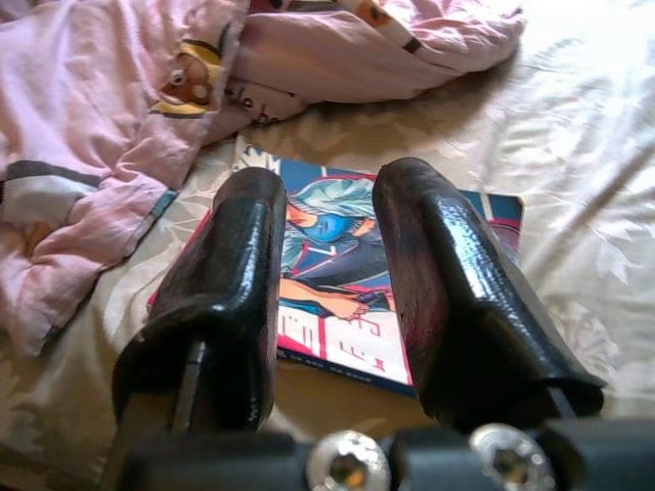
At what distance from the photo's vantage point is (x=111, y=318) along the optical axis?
252 mm

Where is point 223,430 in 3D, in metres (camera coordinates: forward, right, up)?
(0.076, -0.019, -0.035)

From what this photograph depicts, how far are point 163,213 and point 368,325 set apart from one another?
6.92 inches

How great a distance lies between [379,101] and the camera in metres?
0.38

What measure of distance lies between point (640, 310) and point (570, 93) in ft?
0.78

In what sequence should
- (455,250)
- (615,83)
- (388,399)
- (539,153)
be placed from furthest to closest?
(615,83), (539,153), (388,399), (455,250)

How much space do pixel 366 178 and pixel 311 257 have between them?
82 mm

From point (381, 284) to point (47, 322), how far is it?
20.4 centimetres

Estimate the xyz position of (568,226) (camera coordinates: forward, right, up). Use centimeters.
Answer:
(28.7, 17.4, 1.0)

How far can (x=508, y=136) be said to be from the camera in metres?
0.35

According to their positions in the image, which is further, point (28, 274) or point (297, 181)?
point (297, 181)

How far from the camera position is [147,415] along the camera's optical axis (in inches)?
2.51

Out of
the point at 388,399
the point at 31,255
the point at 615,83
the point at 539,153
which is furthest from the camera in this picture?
the point at 615,83

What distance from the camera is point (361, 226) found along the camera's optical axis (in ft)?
0.92

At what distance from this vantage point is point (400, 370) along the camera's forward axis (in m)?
0.22

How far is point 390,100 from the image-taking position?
1.259 feet

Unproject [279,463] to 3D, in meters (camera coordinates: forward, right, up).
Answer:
(0.049, -0.005, -0.027)

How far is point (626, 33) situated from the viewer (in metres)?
0.46

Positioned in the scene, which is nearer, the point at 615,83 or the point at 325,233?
the point at 325,233

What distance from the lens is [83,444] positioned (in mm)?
252

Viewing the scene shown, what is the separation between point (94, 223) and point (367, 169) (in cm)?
20.3

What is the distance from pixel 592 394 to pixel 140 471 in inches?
2.60

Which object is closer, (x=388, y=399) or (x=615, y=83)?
(x=388, y=399)
